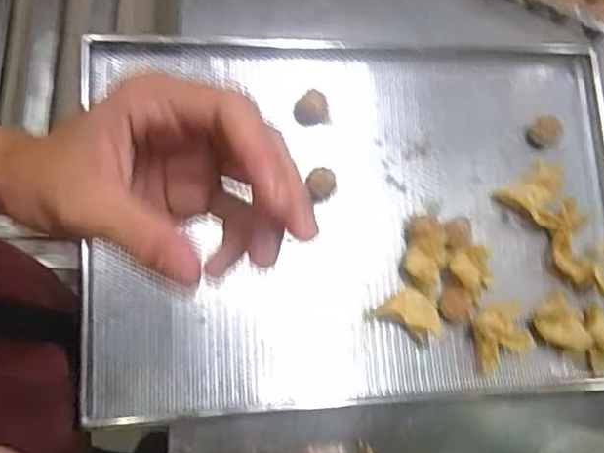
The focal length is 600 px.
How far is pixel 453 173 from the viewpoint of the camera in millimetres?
717

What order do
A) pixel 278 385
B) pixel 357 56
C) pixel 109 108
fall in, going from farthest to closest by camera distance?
pixel 357 56, pixel 278 385, pixel 109 108

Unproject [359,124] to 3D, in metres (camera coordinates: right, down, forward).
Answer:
(0.069, -0.121, 0.715)

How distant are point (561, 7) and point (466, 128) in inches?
7.93

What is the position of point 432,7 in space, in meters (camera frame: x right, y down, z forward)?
(0.168, -0.281, 0.765)

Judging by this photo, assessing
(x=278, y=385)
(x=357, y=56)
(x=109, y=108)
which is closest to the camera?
(x=109, y=108)

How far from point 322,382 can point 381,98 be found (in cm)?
33.4

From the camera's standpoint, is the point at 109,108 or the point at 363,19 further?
the point at 363,19

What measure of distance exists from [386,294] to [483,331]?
0.114 metres

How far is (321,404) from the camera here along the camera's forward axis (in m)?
0.636

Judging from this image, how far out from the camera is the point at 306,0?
2.511 ft

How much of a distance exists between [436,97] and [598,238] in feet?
0.839

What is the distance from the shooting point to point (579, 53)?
0.745 m

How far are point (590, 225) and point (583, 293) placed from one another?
83mm

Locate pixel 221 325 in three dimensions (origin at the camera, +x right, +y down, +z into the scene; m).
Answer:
(-0.087, 0.106, 0.651)

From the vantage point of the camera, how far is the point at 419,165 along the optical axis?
0.718 meters

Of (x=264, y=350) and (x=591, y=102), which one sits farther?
(x=591, y=102)

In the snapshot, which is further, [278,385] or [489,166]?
[489,166]

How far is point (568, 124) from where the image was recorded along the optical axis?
73.2cm

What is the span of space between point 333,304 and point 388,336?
0.073 m

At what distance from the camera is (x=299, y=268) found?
703 millimetres

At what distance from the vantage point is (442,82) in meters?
0.737

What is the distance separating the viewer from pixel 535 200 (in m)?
0.712
